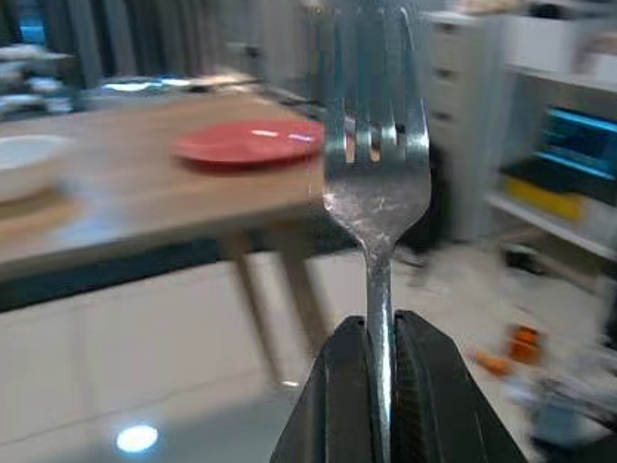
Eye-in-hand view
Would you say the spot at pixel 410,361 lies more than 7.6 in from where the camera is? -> No
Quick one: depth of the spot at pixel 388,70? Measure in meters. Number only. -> 0.139
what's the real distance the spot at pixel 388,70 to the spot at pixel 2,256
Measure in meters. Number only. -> 0.455
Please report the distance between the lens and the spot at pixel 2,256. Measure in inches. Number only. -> 19.6
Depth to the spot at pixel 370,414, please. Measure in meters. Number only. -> 0.078
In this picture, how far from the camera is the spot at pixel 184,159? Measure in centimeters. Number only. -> 76.4
